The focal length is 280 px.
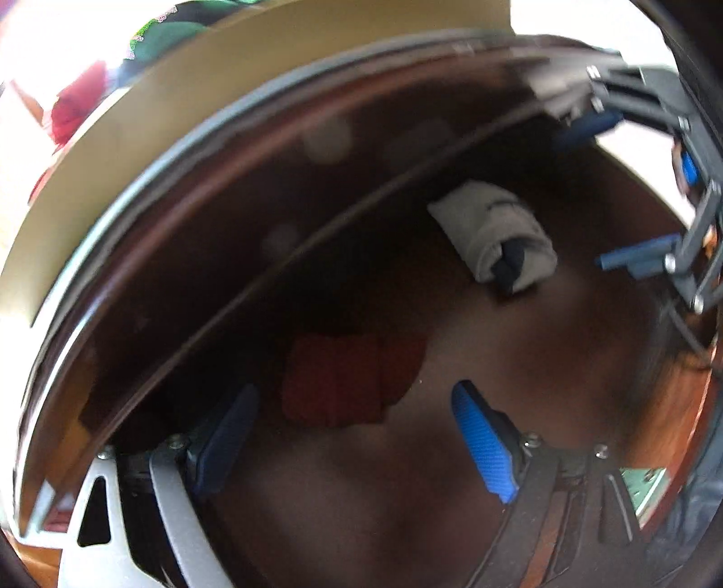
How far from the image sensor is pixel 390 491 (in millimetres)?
136

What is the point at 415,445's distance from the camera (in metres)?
0.146

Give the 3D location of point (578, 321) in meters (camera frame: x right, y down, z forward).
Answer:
(0.159, 0.009, 0.149)

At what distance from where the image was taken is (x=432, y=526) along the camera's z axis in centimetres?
12.1

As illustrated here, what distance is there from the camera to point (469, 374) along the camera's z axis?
0.156 m

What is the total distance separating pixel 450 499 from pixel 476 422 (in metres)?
0.078

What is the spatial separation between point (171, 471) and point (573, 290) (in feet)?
0.793

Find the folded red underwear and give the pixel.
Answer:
(344,380)

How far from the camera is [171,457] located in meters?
0.057

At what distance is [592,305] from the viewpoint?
0.150 meters

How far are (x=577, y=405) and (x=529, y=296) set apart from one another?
8.4 centimetres

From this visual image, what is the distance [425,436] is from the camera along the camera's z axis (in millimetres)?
147

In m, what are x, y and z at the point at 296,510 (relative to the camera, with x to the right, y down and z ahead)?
(-0.037, 0.128, 0.139)

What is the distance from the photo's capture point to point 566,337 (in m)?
0.148

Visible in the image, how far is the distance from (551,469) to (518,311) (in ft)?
0.431
